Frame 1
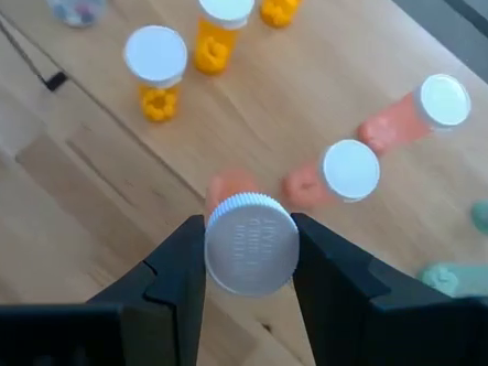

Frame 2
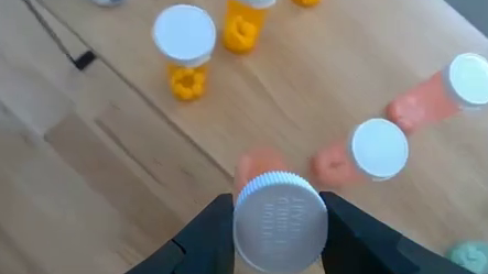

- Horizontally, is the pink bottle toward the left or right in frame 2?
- right
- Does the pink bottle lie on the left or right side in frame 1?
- right
